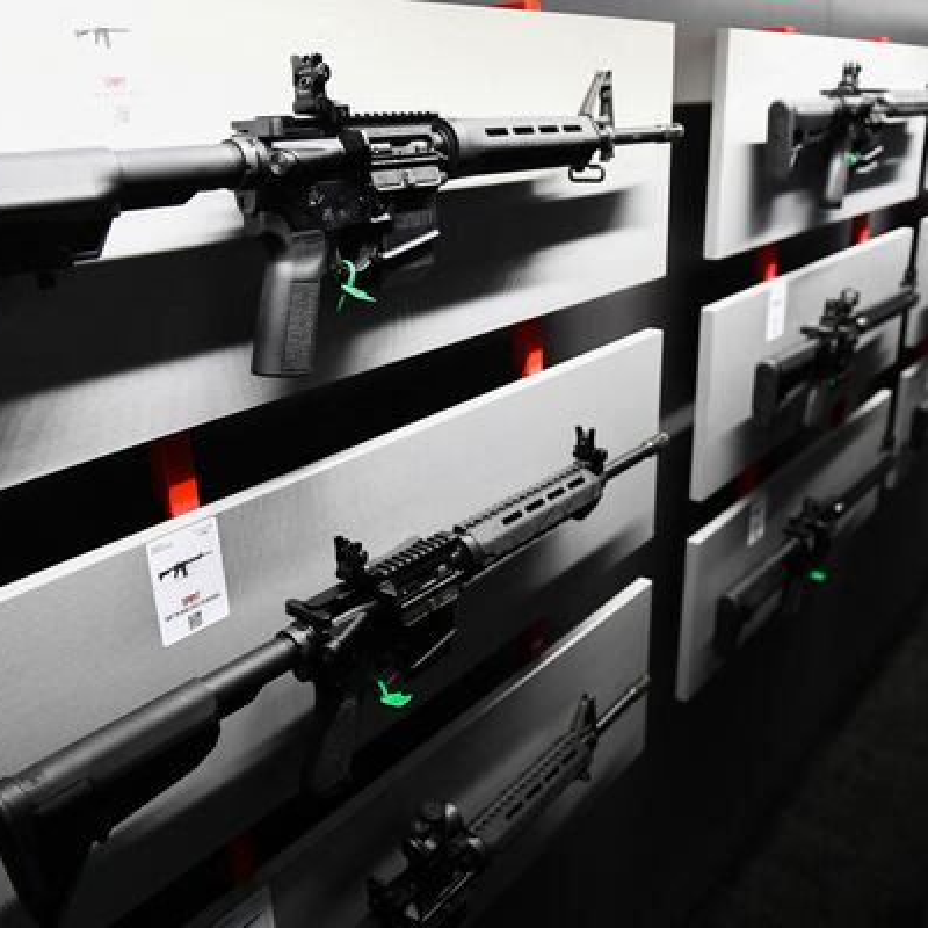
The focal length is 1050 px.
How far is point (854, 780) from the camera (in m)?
2.191
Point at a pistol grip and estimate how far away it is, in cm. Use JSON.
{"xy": [291, 305], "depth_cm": 84.7}
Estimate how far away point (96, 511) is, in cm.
89.2
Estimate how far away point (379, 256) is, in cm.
91.2
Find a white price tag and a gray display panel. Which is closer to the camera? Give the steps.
White price tag: at (186, 581), depth ≈ 89.0 cm
Gray display panel: at (764, 532), depth ≈ 178.2 cm
Compare the depths: 89.0 < 178.2
Closer to the camera: white price tag
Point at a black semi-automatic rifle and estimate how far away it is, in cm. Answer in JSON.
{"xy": [75, 196], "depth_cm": 70.0}
